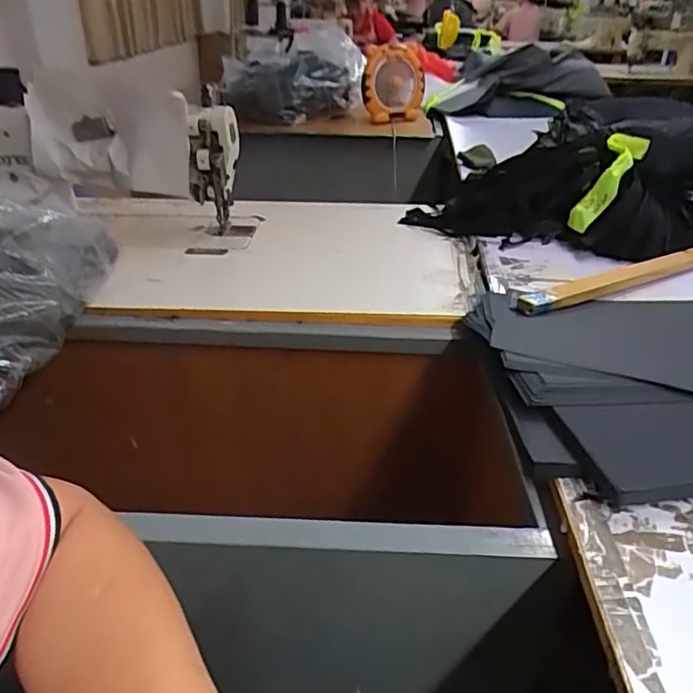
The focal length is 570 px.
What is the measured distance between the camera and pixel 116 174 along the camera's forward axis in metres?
1.012

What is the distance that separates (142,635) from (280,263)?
93.1 cm

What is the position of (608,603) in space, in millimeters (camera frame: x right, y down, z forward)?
(211, 207, 463)

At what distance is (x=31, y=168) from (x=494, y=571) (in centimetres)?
97.5

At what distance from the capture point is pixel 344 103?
1931mm

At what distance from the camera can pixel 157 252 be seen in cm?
109.0

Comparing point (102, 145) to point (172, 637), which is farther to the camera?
point (102, 145)

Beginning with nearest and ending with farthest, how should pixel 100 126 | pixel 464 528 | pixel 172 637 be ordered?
pixel 172 637
pixel 464 528
pixel 100 126

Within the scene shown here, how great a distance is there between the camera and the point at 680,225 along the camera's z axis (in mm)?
1001

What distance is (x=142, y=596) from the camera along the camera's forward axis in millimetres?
300

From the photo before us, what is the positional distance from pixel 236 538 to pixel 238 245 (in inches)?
26.19

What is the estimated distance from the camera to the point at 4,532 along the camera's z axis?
0.904 feet

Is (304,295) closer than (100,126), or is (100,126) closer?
(100,126)

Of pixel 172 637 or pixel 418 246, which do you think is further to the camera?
pixel 418 246

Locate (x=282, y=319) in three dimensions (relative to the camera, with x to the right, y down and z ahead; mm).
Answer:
(-97, -40, 869)

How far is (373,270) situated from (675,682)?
0.905 m

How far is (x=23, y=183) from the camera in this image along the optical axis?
39.82 inches

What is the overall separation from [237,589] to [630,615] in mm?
354

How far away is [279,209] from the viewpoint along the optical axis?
123.7 cm

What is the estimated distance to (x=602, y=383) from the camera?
0.651 metres

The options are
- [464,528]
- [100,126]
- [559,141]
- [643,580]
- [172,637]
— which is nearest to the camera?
[172,637]

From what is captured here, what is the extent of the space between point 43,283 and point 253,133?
1455mm

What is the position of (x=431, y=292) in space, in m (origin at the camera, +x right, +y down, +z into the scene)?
(0.146, -0.093, 0.983)
